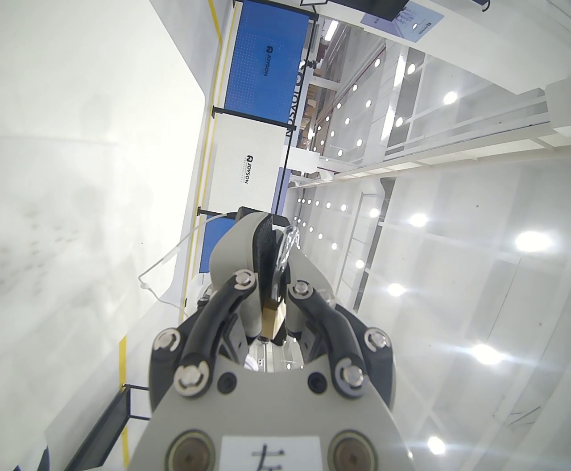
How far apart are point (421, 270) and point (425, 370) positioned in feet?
7.61

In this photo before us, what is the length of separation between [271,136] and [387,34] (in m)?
2.20

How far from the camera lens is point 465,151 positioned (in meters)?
3.95

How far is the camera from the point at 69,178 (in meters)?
0.22

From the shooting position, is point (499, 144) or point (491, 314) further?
point (491, 314)

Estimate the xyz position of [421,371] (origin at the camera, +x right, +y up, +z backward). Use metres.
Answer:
(3.403, -3.216, -4.810)

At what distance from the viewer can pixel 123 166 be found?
0.32 metres

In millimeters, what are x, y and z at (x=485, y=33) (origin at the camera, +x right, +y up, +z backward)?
(2459, 2397, -2142)

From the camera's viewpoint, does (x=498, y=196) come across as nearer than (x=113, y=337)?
No

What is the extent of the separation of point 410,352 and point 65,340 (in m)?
6.65

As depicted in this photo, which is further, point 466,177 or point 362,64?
point 362,64

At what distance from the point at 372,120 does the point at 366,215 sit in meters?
3.09

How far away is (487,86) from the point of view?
3813 mm

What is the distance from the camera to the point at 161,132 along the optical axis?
0.40 meters

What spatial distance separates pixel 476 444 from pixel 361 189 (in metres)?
6.98

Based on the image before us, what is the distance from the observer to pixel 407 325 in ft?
17.28

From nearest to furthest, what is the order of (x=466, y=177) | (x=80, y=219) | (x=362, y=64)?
(x=80, y=219) < (x=466, y=177) < (x=362, y=64)

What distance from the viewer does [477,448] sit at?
12.313 feet

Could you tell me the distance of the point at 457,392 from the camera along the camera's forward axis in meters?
4.32

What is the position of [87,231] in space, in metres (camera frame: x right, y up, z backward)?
(-0.251, 0.005, -0.269)

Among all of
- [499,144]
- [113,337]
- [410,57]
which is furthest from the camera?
[410,57]

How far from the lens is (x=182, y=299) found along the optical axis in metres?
3.40

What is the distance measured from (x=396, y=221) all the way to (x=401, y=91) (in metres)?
3.83
